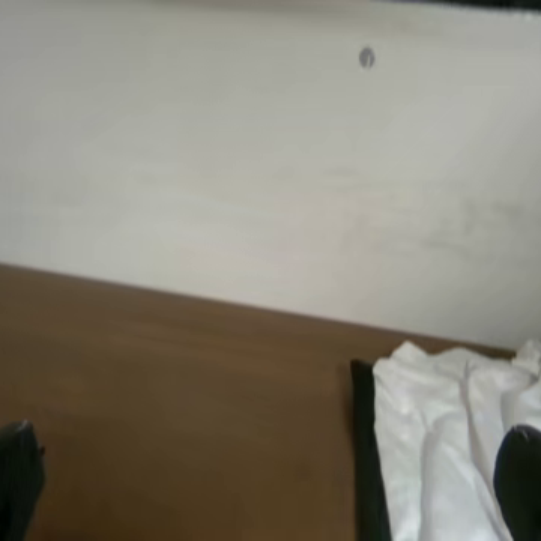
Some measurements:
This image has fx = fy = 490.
(1) how far do the fingers have to go forward to get to the fabric at (x=456, y=397)
Roughly is fine.
Solution: 31 cm
(2) Could you tell me how far to the left or right the fabric at (x=456, y=397) is from the fingers? Roughly is fine.
Solution: 18 cm to the right
